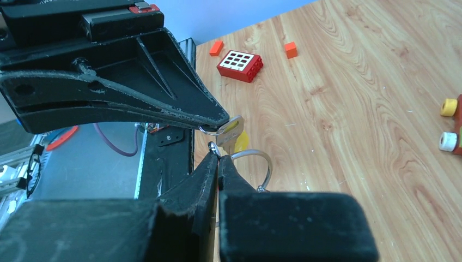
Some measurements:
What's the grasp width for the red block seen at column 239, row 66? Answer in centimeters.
Approx. 7.1 cm.
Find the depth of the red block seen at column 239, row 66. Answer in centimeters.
Approx. 56.3 cm.
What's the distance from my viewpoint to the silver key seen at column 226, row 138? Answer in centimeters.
Approx. 16.5 cm.
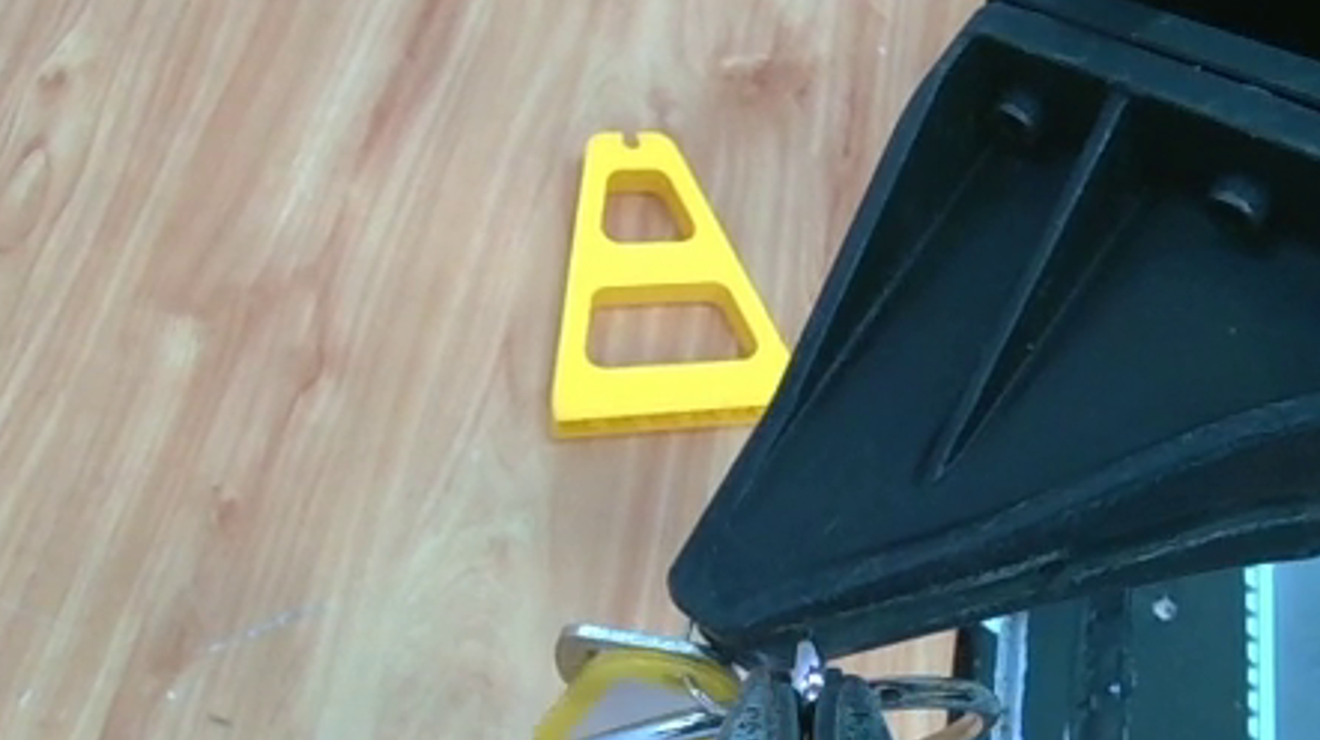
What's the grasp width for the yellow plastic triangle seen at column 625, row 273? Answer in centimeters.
Approx. 7.1 cm.
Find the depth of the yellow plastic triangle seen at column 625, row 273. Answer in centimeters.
Approx. 49.4 cm.
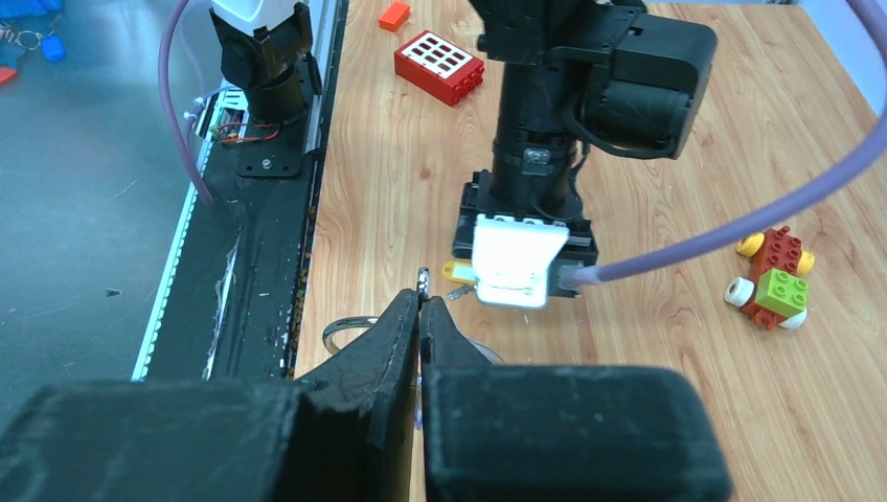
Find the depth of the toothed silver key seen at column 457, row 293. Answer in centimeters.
Approx. 43.5 cm.
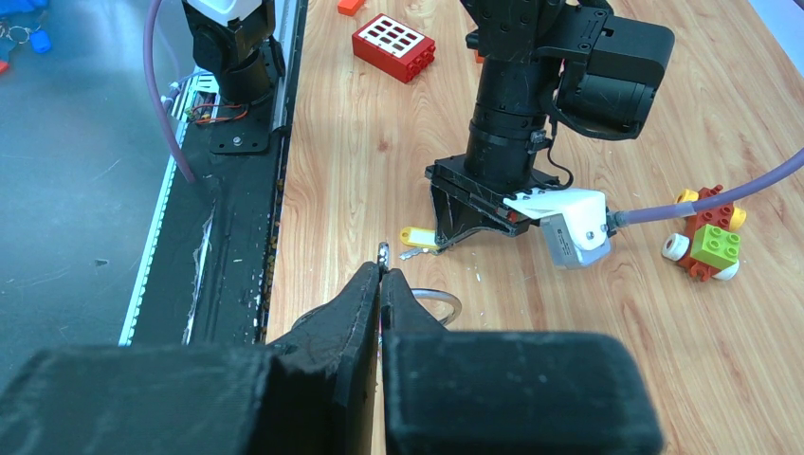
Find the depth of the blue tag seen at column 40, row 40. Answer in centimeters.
Approx. 58.2 cm.
